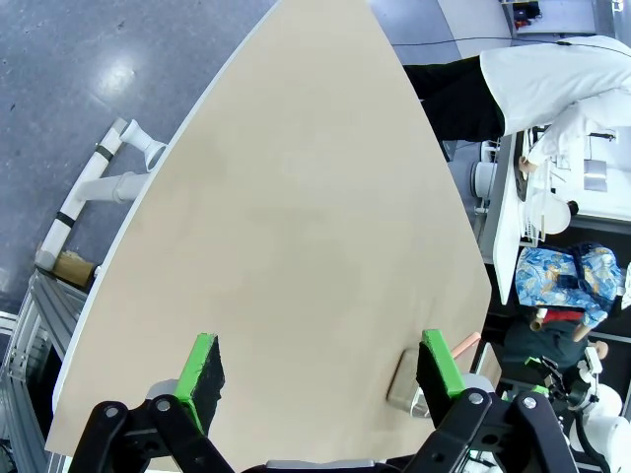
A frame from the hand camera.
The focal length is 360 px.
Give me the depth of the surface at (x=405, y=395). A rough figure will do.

56 centimeters

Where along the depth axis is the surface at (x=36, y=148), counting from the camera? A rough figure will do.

74 centimeters

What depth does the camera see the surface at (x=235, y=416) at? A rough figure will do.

32 centimeters

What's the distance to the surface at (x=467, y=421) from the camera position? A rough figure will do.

8 centimeters

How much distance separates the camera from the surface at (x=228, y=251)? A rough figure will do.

30 centimeters

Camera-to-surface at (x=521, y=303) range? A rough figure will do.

177 centimeters

